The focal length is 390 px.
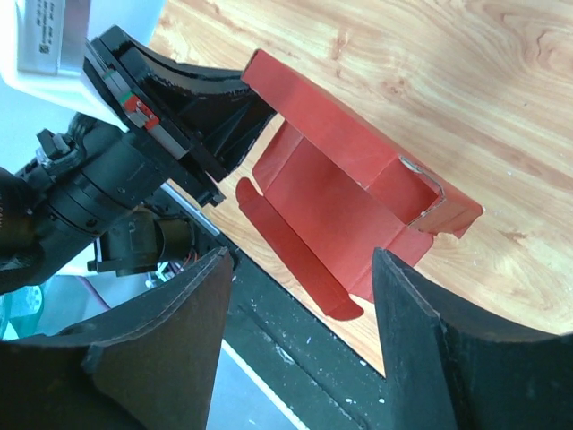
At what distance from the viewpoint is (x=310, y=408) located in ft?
1.522

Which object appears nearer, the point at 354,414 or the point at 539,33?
the point at 539,33

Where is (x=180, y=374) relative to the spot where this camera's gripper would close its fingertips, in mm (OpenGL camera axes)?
(-24, -20, 60)

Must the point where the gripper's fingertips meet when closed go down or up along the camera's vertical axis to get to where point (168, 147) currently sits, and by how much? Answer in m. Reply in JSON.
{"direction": "up", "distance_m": 0.053}

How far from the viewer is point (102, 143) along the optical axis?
208 mm

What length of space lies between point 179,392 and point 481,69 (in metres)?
0.398

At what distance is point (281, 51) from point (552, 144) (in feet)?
1.068

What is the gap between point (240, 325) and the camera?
52.0cm

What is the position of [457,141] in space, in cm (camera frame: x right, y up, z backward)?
(17.3, 7.5, -38.0)

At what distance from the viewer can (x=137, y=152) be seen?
0.211 m

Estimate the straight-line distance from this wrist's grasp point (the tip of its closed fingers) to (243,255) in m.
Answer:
0.377

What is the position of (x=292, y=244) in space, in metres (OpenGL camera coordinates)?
(0.005, -0.023, -0.307)

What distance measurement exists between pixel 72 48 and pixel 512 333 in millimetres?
178

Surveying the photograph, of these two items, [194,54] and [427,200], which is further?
[194,54]

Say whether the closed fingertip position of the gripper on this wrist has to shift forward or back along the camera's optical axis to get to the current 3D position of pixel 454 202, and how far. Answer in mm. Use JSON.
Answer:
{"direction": "forward", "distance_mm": 34}

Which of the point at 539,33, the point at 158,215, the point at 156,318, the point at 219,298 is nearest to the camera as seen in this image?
the point at 156,318

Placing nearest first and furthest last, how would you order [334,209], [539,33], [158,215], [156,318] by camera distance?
[156,318] → [334,209] → [539,33] → [158,215]

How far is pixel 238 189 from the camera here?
34.3cm

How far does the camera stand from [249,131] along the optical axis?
0.270m

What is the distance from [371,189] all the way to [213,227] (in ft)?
1.293

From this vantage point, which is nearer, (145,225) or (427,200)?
(427,200)

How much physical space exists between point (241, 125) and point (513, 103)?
0.266 m

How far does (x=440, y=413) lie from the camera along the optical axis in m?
0.073

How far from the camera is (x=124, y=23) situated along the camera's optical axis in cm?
62.4

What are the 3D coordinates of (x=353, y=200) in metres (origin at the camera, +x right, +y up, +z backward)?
(0.049, 0.011, -0.277)

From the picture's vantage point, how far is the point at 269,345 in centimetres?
49.5

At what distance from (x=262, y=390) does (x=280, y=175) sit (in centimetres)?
31.8
